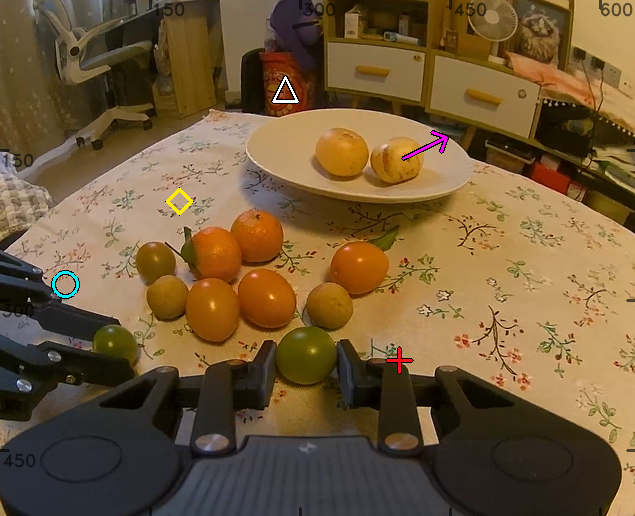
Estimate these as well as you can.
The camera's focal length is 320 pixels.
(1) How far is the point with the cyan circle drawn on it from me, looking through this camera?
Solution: 19.9 centimetres
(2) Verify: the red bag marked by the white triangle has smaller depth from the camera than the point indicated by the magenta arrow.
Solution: no
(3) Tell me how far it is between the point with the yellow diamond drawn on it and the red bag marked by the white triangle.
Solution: 115.9 centimetres
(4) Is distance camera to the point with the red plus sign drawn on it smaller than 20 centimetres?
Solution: yes
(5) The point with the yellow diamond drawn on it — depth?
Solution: 28.4 centimetres
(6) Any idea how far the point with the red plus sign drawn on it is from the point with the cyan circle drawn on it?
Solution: 25.2 centimetres
